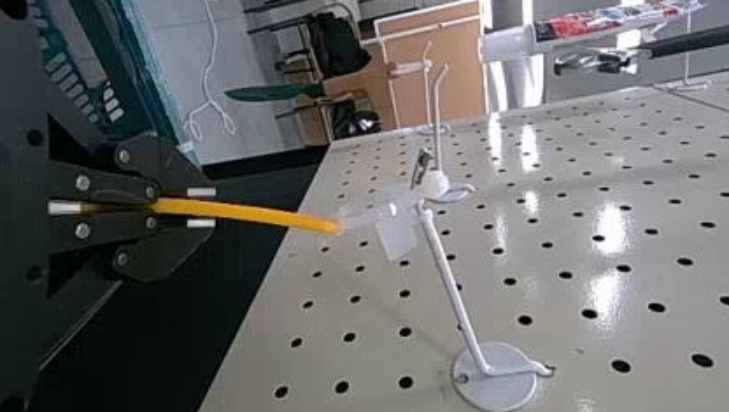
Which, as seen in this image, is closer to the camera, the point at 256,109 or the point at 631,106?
the point at 631,106

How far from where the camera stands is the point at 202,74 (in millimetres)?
2323

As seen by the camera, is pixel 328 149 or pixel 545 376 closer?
pixel 545 376

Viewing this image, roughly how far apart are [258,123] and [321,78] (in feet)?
2.198

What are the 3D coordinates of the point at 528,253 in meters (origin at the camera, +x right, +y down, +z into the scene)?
(0.097, 0.028, 0.225)

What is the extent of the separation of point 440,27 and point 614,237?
3.689m

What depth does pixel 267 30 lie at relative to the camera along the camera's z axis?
331.7 centimetres

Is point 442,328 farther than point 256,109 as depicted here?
No

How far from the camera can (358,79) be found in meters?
3.577

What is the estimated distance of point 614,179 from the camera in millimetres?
278

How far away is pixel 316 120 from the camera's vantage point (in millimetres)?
3717

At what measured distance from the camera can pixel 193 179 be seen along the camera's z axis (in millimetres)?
144

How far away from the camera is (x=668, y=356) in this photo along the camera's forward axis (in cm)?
15.0

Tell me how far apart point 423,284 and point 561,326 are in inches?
2.90

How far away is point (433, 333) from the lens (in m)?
0.187

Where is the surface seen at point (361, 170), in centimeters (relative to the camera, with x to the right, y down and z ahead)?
(-0.3, -3.7, 40.4)

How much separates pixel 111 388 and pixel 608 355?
0.259m
